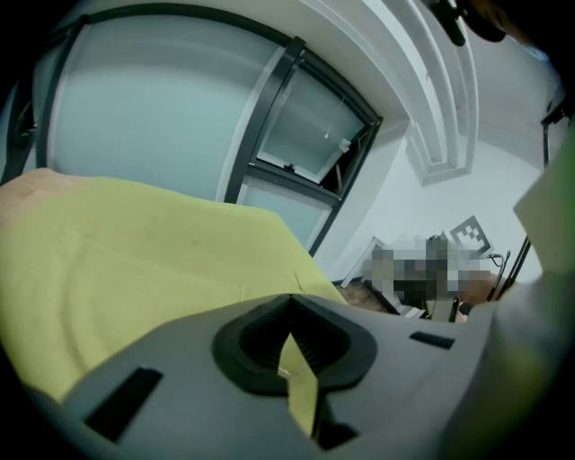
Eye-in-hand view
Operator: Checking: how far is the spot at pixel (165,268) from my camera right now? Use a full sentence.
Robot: The range from the camera to the spot at pixel (165,268) is 158 mm.
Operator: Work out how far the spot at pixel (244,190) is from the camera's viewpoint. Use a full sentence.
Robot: The distance from the camera to the spot at pixel (244,190) is 793 mm.
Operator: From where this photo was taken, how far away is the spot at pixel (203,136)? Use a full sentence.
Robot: The camera's distance to the spot at pixel (203,136) comes out to 542 mm.
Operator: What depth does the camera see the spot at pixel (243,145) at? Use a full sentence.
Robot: Relative to the camera, the spot at pixel (243,145) sits at a depth of 606 mm.
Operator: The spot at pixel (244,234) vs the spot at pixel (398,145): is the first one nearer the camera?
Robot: Yes
